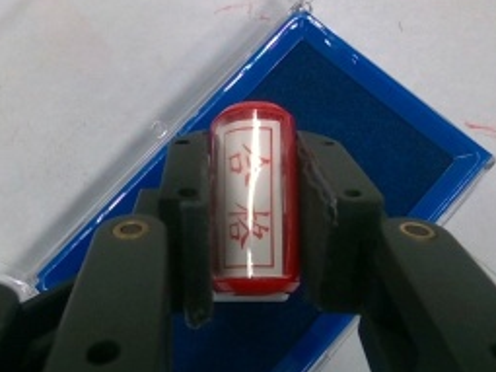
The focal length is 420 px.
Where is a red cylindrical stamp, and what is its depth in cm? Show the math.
Pixel: (253, 213)
Edges: (252, 102), (256, 294)
Size in the image = sqrt((256 - 252)^2 + (294 - 102)^2) = 192 px
True size: about 4.8 cm
Depth = focal length * true size / size in the image = 420 * 4.8 / 192 = 10.5 cm
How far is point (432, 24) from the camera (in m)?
0.164
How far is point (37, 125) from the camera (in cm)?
16.4
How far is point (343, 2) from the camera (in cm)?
16.7
